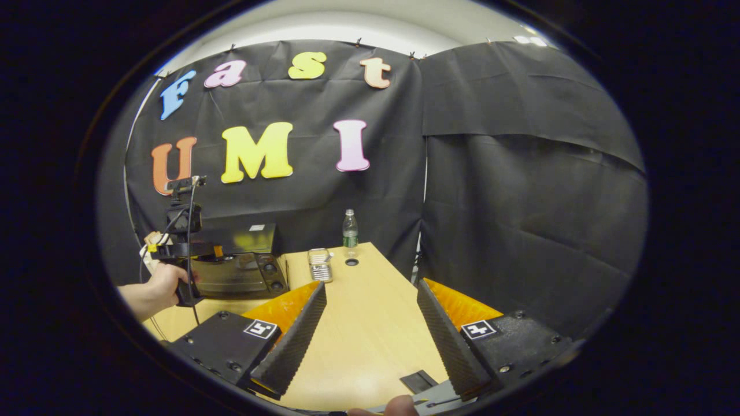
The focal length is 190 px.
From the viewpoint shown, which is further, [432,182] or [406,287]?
[432,182]

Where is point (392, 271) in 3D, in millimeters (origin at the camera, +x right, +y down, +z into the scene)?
(78, 250, 653)

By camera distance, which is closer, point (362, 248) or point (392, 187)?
point (362, 248)

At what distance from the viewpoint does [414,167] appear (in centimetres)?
107.0

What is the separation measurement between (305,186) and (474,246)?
2.877ft

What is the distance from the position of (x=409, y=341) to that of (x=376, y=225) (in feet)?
2.499

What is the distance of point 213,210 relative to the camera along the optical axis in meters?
0.660

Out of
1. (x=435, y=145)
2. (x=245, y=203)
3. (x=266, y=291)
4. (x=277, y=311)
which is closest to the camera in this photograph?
(x=277, y=311)

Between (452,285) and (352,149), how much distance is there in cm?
99.1

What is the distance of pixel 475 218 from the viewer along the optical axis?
78.4 centimetres

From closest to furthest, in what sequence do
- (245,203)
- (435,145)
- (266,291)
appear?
(266,291) < (245,203) < (435,145)

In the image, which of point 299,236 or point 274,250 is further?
point 299,236

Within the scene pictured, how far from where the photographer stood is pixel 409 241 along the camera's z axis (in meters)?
1.170

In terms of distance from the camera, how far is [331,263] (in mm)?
714

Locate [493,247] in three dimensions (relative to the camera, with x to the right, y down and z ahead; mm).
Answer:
(540, 181, 687)

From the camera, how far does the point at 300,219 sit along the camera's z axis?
866 millimetres

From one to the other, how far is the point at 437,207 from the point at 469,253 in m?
0.349

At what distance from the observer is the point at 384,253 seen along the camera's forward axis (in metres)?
1.115

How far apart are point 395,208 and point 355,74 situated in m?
0.949

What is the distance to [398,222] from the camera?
3.624 ft

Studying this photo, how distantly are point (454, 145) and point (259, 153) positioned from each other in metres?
0.978

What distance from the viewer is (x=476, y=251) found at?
77.6 centimetres

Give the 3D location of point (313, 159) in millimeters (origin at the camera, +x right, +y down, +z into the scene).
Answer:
(-279, -286, 832)
